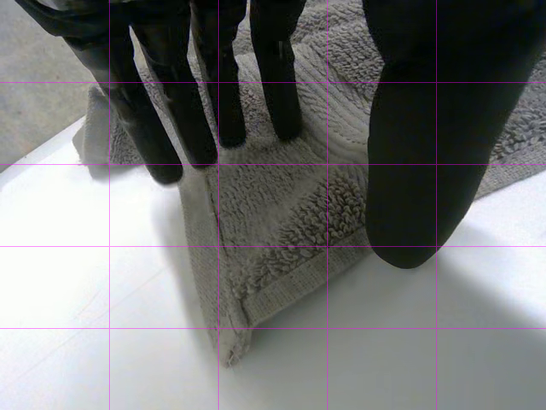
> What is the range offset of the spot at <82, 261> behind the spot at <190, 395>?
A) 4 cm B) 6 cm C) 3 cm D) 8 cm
D
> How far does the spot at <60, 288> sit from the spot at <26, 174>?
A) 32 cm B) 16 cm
A
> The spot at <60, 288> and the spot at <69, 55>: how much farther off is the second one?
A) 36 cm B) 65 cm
A
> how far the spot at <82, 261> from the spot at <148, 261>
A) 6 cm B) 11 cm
A
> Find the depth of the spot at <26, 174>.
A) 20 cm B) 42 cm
B
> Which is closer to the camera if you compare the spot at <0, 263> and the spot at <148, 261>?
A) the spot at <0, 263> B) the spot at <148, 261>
B
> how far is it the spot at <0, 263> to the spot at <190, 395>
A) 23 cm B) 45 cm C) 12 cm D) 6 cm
A
